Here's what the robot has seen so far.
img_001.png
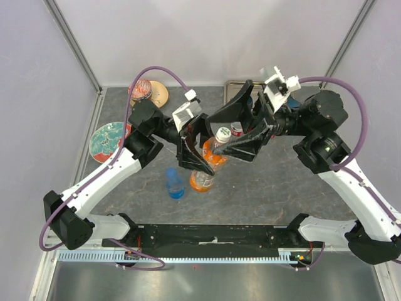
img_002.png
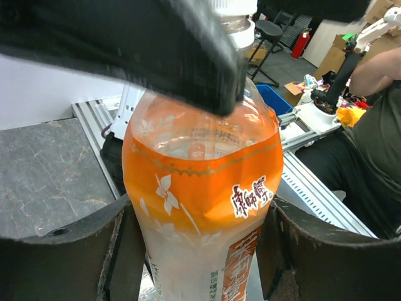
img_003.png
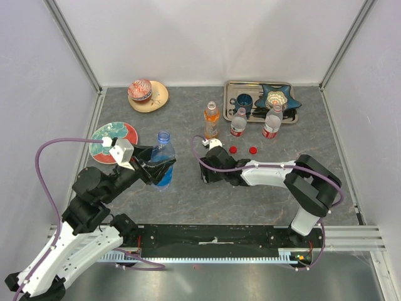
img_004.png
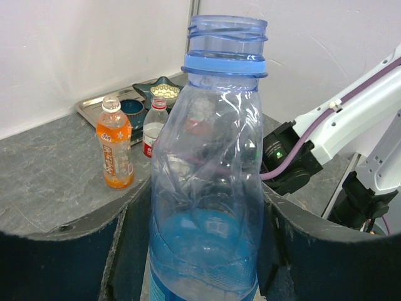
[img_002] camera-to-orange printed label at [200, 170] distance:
7.8 cm
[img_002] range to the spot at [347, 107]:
216.3 cm
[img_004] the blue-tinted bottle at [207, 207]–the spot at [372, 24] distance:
76.0 cm
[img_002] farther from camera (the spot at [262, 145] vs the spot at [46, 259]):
the spot at [262, 145]
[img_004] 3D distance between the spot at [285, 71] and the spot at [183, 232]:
82.2 cm
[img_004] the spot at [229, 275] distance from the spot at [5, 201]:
56.5 cm
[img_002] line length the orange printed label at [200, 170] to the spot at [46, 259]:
4.6 cm
